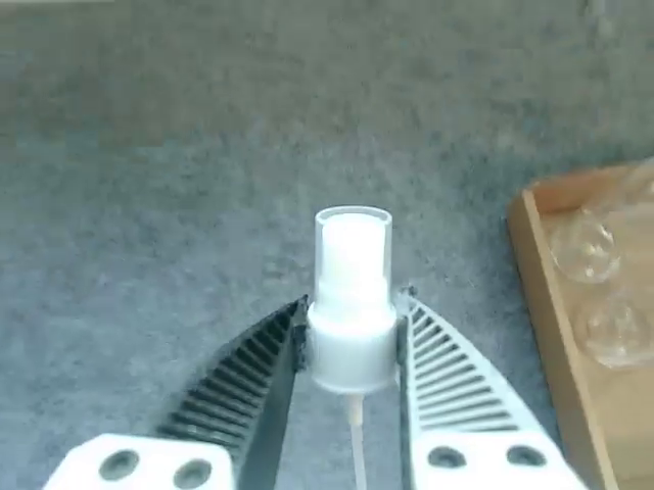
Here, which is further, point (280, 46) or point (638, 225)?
point (280, 46)

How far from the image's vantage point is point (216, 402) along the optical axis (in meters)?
0.092

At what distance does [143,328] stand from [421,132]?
0.215 meters

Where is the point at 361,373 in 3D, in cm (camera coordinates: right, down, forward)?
(0.9, 3.3, 12.0)

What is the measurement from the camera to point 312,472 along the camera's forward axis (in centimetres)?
25.4

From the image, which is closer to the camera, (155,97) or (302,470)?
(302,470)

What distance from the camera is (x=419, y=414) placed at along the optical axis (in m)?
0.086

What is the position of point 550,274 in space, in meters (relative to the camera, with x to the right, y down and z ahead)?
(0.111, 0.014, 0.230)

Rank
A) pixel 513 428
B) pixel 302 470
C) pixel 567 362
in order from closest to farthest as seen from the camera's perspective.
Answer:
pixel 513 428
pixel 567 362
pixel 302 470

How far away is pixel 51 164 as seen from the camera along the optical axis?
1.055 ft

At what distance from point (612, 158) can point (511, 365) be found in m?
0.143

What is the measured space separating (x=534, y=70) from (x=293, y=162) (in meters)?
0.169

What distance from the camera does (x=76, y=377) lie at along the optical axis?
0.281m

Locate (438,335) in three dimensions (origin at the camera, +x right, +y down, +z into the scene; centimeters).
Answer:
(2.7, 2.2, 11.1)

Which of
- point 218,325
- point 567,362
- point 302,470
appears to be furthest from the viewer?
point 218,325

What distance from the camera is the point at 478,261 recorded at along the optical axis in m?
0.275

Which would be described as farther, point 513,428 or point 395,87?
point 395,87

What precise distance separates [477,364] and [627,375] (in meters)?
0.205

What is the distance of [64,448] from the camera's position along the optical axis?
0.888 feet

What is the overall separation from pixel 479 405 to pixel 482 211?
21.3 centimetres

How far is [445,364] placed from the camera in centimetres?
10.0

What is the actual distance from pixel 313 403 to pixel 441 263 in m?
0.111

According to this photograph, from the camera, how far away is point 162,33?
1.113 ft
